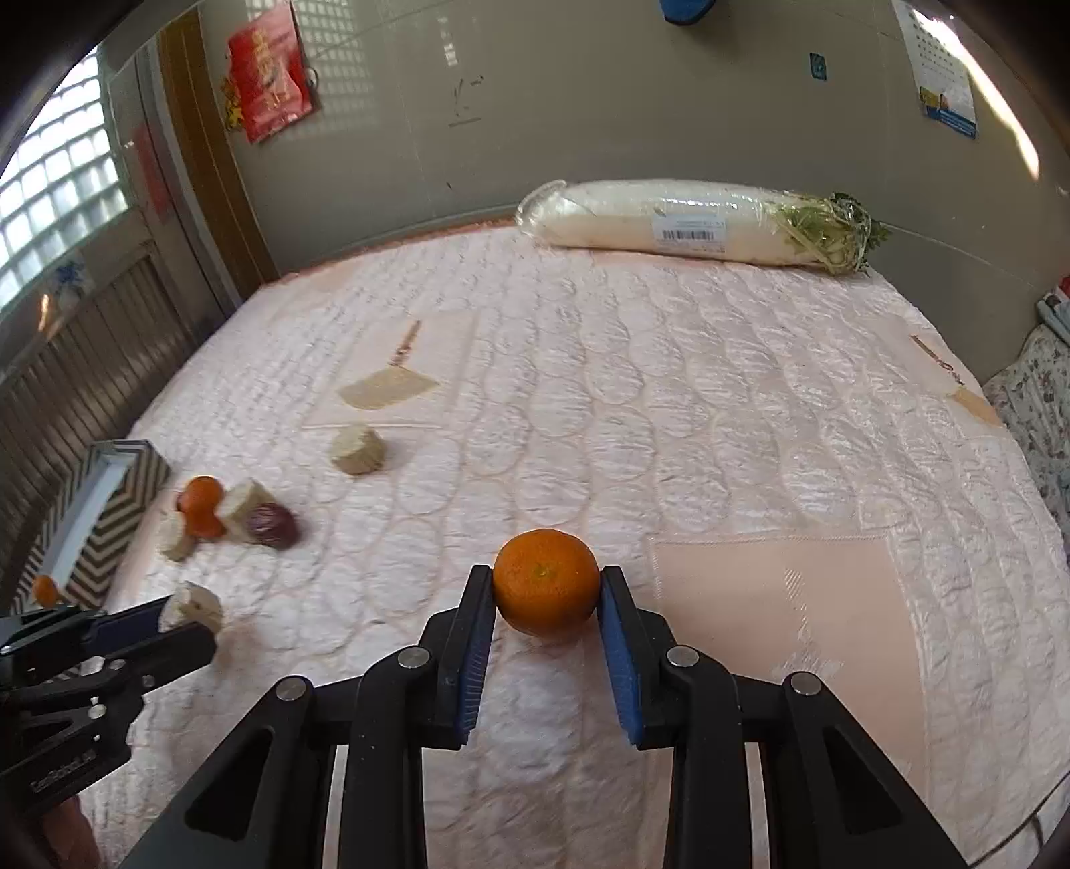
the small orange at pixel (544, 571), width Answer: 3.0 centimetres.
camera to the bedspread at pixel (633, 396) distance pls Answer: 19.7 centimetres.
